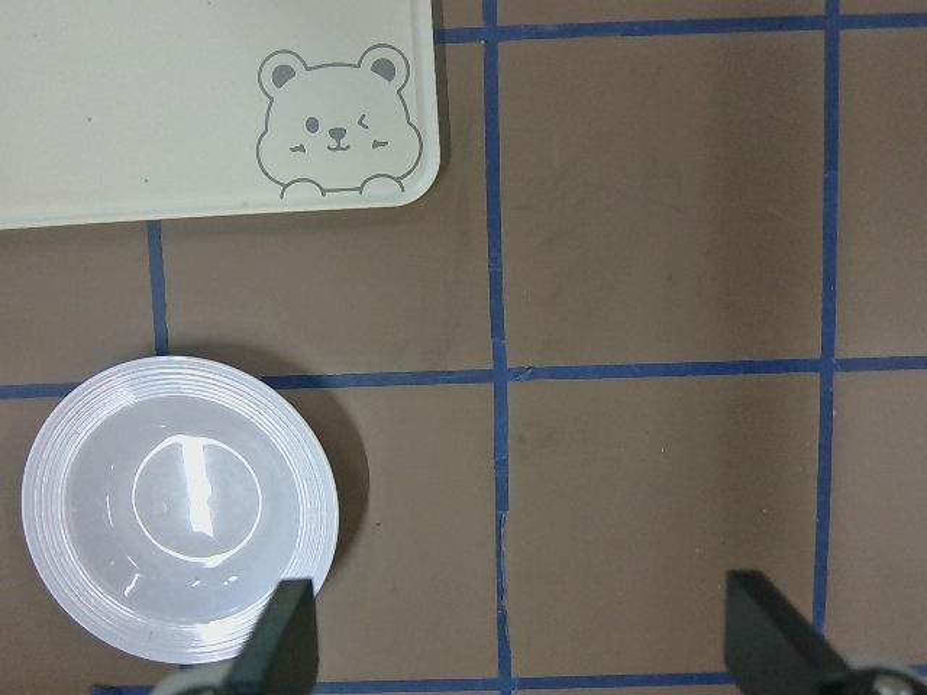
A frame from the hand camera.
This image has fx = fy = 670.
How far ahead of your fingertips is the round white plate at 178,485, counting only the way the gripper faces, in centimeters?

Close to 33.0cm.

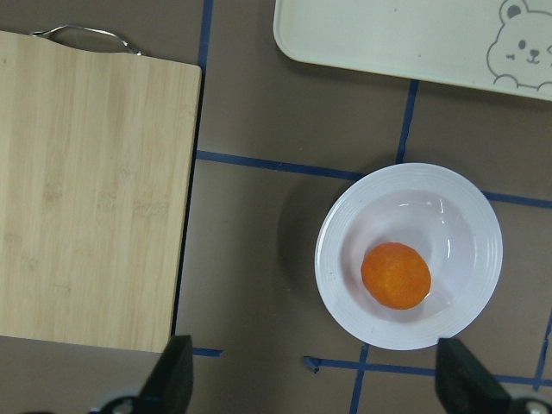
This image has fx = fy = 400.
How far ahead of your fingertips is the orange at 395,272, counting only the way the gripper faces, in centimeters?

Close to 26.2cm.

